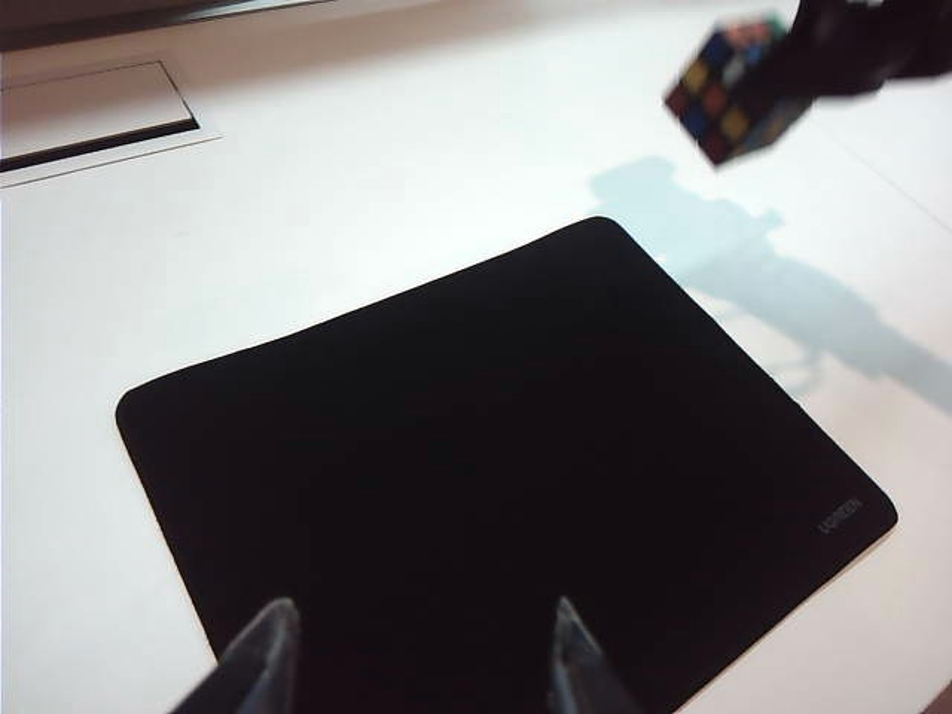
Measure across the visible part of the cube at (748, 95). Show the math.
Physical span ≈ 6.7 cm
Endpoints: (706, 42), (780, 135)
Apparent span = √((780 − 706)² + (135 − 42)²) = 119 px
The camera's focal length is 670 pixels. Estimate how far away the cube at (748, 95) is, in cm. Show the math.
Depth = focal length × physical span ÷ apparent span = 670 × 6.7 ÷ 119 = 37.7 cm
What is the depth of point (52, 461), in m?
0.346
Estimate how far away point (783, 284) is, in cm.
51.0
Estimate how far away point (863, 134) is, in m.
0.649
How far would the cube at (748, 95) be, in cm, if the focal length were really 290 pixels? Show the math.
Depth = focal length × physical span ÷ apparent span = 290 × 6.7 ÷ 119 = 16.3 cm
